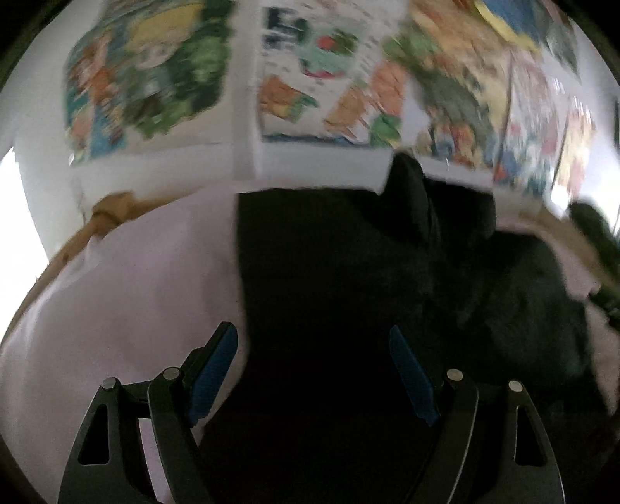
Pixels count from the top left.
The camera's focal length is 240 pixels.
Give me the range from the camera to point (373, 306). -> 0.202 m
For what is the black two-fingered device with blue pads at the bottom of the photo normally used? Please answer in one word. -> Grasping
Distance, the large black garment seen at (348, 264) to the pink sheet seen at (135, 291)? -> 0.212 m
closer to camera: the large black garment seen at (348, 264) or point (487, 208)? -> The large black garment seen at (348, 264)
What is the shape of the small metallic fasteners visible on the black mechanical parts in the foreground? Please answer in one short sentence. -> The fasteners are round.
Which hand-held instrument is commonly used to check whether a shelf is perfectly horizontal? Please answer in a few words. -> A spirit level
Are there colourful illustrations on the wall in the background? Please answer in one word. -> Yes
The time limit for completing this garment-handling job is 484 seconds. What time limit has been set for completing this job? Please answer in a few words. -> 484 seconds
